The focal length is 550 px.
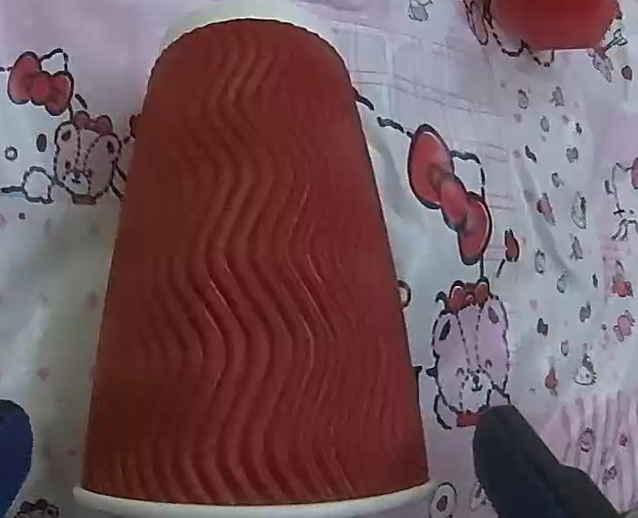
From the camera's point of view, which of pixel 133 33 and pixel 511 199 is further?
pixel 511 199

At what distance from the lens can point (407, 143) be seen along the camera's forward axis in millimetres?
217

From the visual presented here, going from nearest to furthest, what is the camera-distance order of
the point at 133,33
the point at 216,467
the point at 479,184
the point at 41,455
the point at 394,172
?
the point at 216,467, the point at 41,455, the point at 133,33, the point at 394,172, the point at 479,184

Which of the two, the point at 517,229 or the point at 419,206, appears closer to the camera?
the point at 419,206

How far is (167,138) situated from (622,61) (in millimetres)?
312

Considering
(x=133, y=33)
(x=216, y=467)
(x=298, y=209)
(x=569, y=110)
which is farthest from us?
(x=569, y=110)

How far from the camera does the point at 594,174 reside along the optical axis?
0.28 metres

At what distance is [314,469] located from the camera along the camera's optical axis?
9.2cm

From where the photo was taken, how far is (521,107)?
0.834 feet

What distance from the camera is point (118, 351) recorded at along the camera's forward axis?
0.351 feet

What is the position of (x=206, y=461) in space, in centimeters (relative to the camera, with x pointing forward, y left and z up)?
(8.9, 1.9, -3.6)

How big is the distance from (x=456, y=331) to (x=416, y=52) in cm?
12.1

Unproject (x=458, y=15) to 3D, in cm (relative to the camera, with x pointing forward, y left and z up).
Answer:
(23.9, -7.0, 11.6)

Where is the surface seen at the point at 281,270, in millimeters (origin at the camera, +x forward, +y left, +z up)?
(105, 7, -2)

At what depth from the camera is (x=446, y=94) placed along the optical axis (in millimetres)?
231

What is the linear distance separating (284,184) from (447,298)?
0.409 ft

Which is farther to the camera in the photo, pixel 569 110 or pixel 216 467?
pixel 569 110

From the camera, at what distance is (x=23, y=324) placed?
14.5cm

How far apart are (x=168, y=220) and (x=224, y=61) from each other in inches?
1.69

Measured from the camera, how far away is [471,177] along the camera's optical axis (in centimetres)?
23.0

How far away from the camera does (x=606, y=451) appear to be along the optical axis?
25.8 centimetres

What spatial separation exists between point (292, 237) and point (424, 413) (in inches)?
5.12

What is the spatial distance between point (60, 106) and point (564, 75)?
256mm
